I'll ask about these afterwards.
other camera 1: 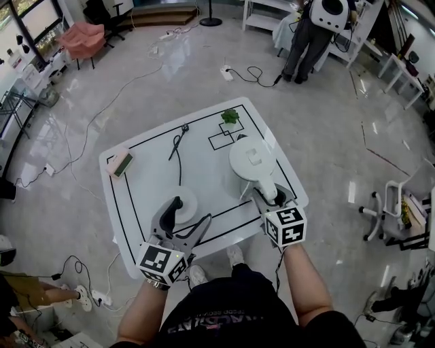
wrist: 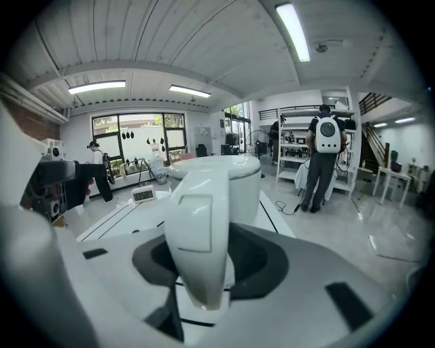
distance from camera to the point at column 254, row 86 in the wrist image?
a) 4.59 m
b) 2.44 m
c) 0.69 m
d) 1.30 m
b) 2.44 m
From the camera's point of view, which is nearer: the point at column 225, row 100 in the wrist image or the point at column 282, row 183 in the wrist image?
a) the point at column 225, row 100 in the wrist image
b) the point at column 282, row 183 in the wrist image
b) the point at column 282, row 183 in the wrist image
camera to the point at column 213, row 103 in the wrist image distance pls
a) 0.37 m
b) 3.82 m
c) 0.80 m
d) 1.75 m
b) 3.82 m
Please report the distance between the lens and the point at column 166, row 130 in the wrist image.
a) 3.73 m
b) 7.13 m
a) 3.73 m
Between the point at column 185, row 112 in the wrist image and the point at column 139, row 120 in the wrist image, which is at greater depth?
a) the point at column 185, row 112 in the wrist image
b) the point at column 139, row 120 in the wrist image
a) the point at column 185, row 112 in the wrist image
